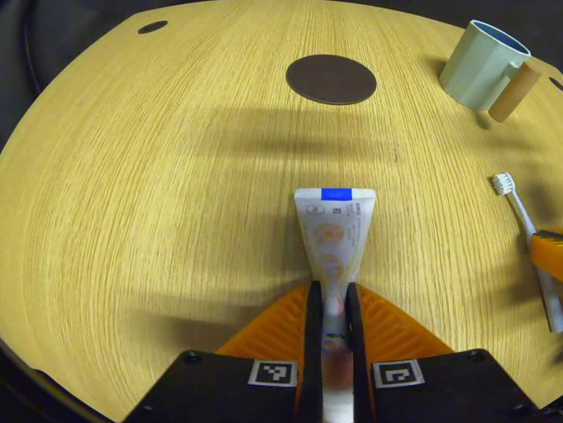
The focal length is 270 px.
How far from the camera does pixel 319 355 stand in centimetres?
8.3

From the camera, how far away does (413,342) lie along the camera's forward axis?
0.082m

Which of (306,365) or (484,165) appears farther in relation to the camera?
(484,165)

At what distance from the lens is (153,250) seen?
0.175 meters

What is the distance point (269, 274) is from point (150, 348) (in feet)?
0.356

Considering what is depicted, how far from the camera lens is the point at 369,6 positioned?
0.382 meters

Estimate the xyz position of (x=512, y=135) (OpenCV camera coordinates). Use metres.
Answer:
(0.268, -0.096, 0.210)

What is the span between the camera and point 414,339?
0.084m

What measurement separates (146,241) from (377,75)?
29.5 cm

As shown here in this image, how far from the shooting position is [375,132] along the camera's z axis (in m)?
0.209

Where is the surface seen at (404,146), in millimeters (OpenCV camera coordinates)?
(105, -62, 202)

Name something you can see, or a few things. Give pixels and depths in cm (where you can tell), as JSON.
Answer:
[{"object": "cup", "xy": [480, 73], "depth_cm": 17.5}, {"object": "desktop", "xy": [135, 210], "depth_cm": 18.8}, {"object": "dark round coaster", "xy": [331, 79], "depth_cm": 23.9}, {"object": "white toothpaste tube", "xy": [335, 236], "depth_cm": 14.3}, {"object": "toothbrush", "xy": [551, 306]}]

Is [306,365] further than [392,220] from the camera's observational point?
No

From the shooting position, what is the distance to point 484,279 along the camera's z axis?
0.151 m

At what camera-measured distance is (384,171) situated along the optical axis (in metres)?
0.192

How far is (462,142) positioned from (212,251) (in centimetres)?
24.6

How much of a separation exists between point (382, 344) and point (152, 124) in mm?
263

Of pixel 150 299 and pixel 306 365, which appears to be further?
pixel 150 299
